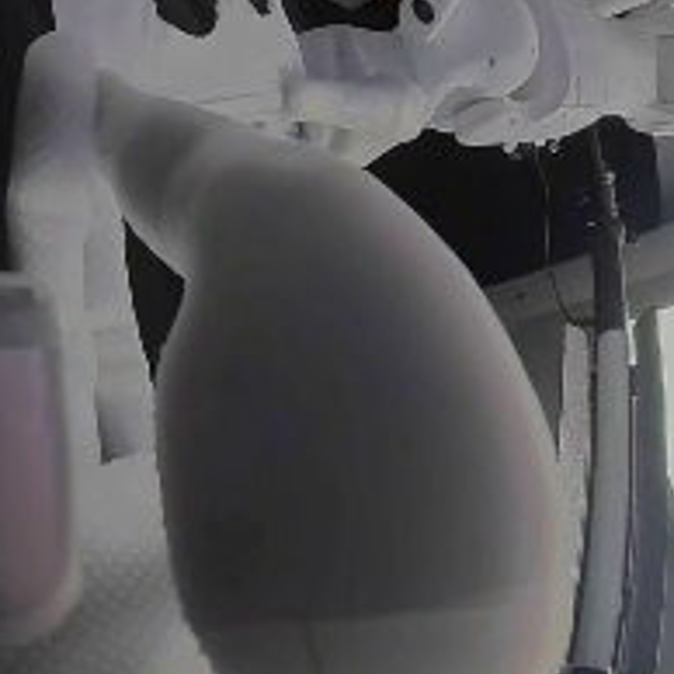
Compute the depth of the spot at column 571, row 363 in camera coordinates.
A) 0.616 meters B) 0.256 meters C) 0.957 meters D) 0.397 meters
A)
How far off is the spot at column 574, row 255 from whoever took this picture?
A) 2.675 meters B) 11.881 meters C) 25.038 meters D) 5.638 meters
A)
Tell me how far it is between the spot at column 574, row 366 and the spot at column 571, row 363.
0.006 meters.
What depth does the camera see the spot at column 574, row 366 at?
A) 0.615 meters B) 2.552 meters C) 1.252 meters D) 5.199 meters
A)
